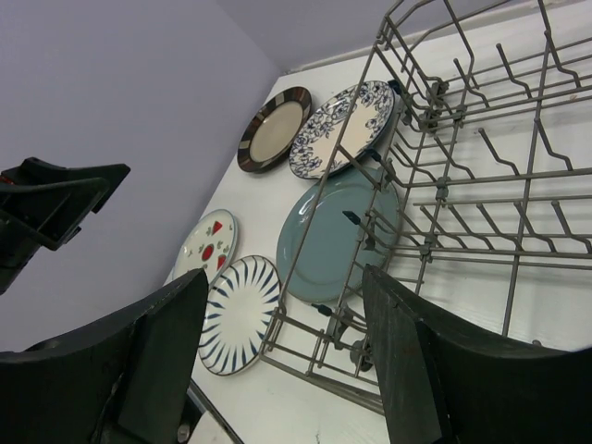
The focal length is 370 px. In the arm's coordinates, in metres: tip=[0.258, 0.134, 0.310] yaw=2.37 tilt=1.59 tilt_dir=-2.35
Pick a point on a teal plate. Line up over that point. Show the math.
Teal plate: pixel (317, 281)
Going straight down, the gripper lands at: (503, 411)
Offset right in the picture: about -0.183 m
Offset up in the picture: about 0.200 m
Picture right, in the arm's axes = (cos(yaw), sin(yaw)) = (cos(2.37), sin(2.37)) = (-0.717, 0.697)
Picture up, in the arm's axes = (-sin(yaw), cos(yaw)) = (-0.697, -0.717)
Move = offset right * picture right + offset up * picture up = -0.183 * (-0.717, 0.697) + 0.200 * (-0.697, -0.717) = (-0.008, -0.271) m
New position = tip + move = (0.258, 0.134) + (-0.008, -0.271) = (0.250, -0.137) m
Distance to move = sqrt((-0.008)^2 + (-0.271)^2) = 0.271 m
Lined up before the move (within 0.02 m)? 0.271 >= 0.02, so no
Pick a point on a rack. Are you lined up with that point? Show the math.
Rack: pixel (486, 203)
Going straight down, the gripper lands at: (503, 411)
Offset right in the picture: about 0.059 m (measured in the arm's xy plane; from this camera angle, the point appears left of the landing spot)
Offset up in the picture: about 0.197 m
Picture right, in the arm's axes = (cos(yaw), sin(yaw)) = (cos(2.37), sin(2.37)) = (-0.717, 0.697)
Picture up, in the arm's axes = (-sin(yaw), cos(yaw)) = (-0.697, -0.717)
Move = offset right * picture right + offset up * picture up = 0.059 * (-0.717, 0.697) + 0.197 * (-0.697, -0.717) = (-0.180, -0.100) m
New position = tip + move = (0.258, 0.134) + (-0.180, -0.100) = (0.078, 0.034) m
Distance to move = sqrt((-0.180)^2 + (-0.100)^2) = 0.206 m
Lined up (within 0.02 m)? 0.206 >= 0.02, so no
